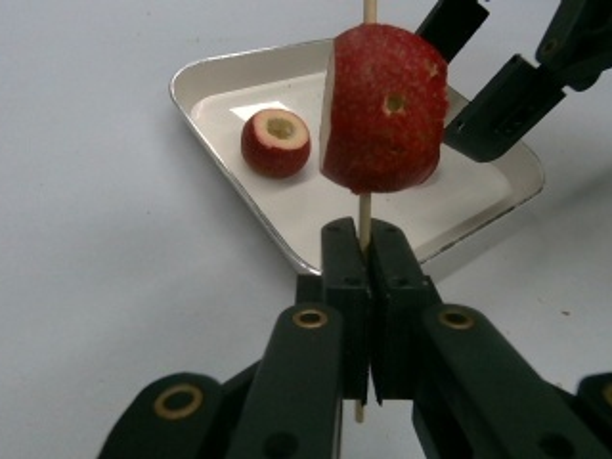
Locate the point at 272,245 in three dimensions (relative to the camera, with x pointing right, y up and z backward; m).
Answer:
(-0.013, -0.007, -0.170)

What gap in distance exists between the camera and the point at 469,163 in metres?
0.224

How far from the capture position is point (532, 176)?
8.13 inches

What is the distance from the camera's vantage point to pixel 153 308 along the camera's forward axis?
0.472 ft

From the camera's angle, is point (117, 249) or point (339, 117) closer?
point (339, 117)

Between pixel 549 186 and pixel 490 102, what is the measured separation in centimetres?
11.1

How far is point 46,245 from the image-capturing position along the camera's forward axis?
152mm

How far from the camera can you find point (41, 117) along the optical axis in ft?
0.636

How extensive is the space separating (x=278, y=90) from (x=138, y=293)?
0.141 metres

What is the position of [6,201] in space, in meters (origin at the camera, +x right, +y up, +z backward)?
(-0.115, 0.011, -0.162)

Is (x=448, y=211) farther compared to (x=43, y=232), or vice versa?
(x=448, y=211)

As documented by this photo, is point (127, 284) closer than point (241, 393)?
No

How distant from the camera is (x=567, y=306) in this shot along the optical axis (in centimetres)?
17.5

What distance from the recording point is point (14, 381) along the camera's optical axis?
122 mm

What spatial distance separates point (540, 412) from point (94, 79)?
0.242 meters

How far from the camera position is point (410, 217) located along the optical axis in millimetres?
190

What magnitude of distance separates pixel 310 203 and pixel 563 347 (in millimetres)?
118

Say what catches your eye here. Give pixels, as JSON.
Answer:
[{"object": "thin wooden skewer", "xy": [364, 209]}]
